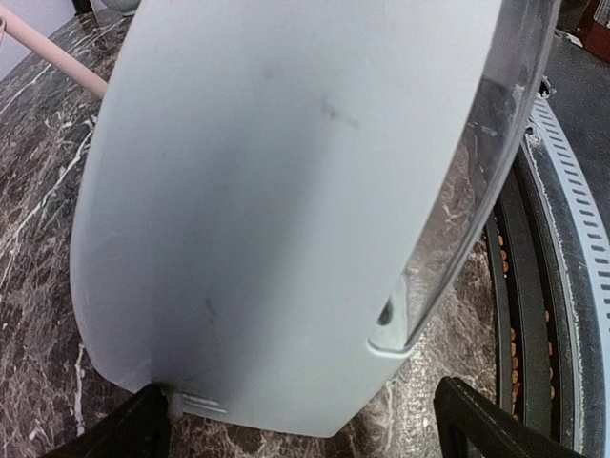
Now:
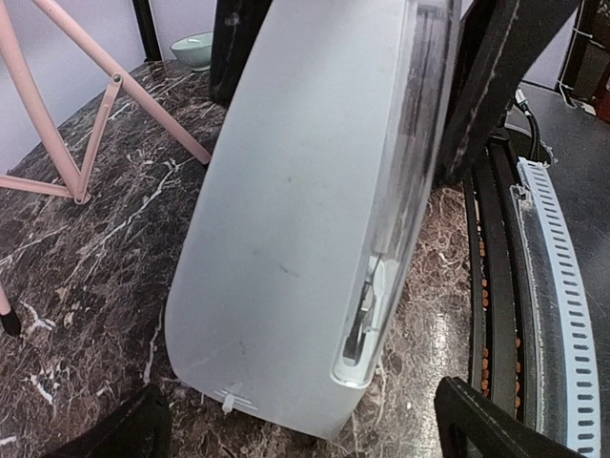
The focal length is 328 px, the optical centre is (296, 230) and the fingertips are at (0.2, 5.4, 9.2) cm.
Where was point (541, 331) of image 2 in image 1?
[574, 301]
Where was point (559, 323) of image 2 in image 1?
[590, 289]
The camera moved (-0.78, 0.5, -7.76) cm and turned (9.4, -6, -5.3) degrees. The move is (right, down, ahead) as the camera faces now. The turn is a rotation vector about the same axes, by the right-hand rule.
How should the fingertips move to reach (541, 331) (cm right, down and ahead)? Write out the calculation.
Match in image 1: (574, 301)
Lens distortion: too large to triangulate
Depth by eye ≈ 20.4 cm
Right of the camera ≈ 19.8 cm
Down from the camera ≈ 8.2 cm
From the fingertips = (right, down, depth) − fingertips = (19.8, 8.2, 20.4) − (0.2, 5.4, 9.2) = (19.6, 2.8, 11.2) cm
Is that point where the fingertips would close? no
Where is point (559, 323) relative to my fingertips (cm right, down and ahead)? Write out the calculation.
Match in image 1: (590, 289)
Lens distortion: too large to triangulate
Depth by eye ≈ 20.6 cm
Right of the camera ≈ 22.1 cm
Down from the camera ≈ 7.9 cm
From the fingertips = (right, down, depth) − fingertips = (22.1, 7.9, 20.6) − (0.2, 5.4, 9.2) = (21.9, 2.5, 11.4) cm
Is that point where the fingertips would close? no
